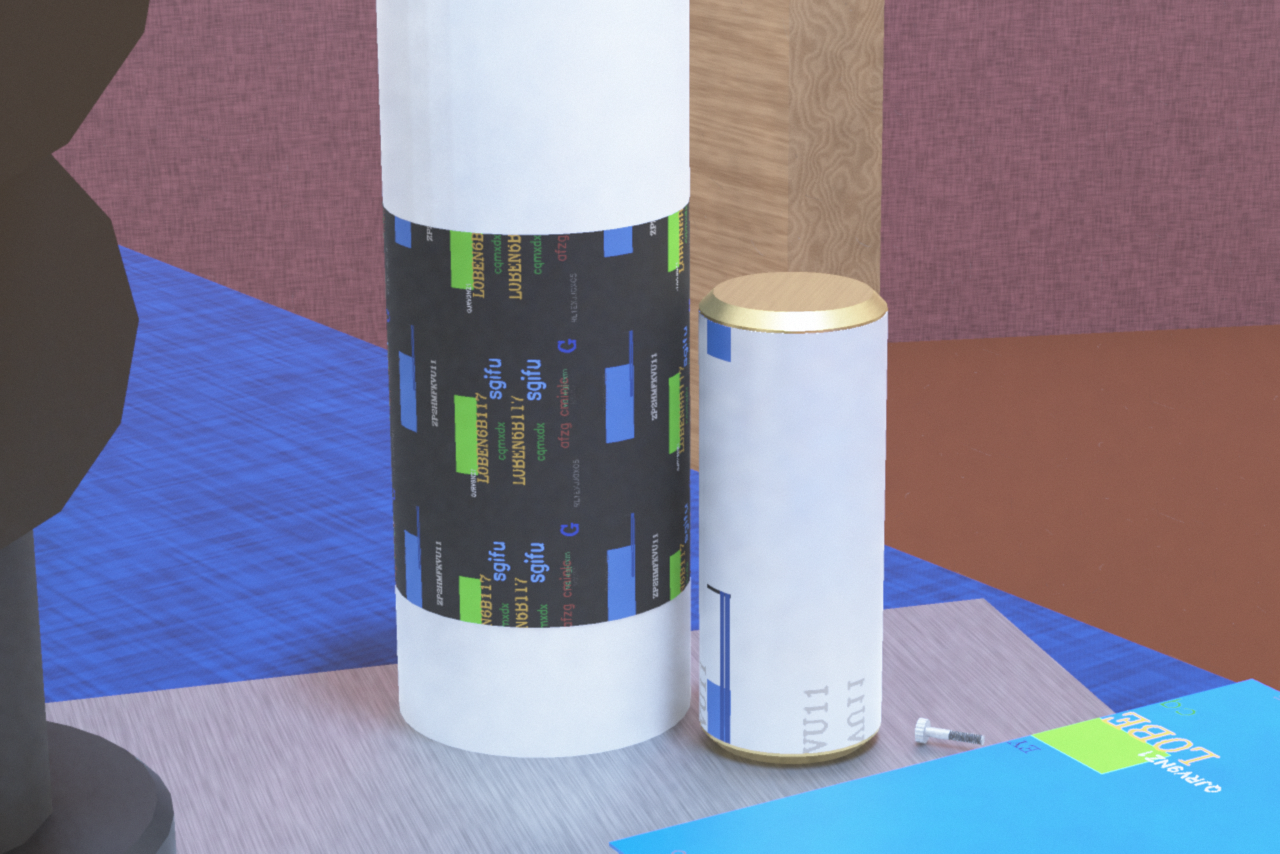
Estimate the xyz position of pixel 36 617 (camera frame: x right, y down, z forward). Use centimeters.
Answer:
(-14.8, 4.7, 76.2)

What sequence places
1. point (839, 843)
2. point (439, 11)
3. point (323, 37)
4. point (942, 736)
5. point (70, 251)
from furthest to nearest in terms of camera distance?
point (323, 37) → point (942, 736) → point (439, 11) → point (839, 843) → point (70, 251)

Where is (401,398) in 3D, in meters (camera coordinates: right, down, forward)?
(-0.068, -0.008, 0.890)

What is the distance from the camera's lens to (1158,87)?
3.546 metres

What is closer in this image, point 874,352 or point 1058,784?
point 1058,784

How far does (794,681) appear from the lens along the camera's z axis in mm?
880

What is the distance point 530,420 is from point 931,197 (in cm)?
271.5

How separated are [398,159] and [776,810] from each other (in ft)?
0.709

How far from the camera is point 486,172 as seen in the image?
2.785 feet

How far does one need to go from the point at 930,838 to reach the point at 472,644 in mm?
178

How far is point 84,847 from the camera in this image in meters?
0.759

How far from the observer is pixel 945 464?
3152 mm

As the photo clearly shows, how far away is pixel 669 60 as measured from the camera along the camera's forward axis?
86.1cm

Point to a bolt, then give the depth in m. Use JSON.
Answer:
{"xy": [946, 734], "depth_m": 0.901}

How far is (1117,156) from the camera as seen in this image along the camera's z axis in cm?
356.4

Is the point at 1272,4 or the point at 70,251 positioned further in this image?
the point at 1272,4

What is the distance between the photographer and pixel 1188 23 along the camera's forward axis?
138.95 inches

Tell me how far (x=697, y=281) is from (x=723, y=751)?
5.040ft
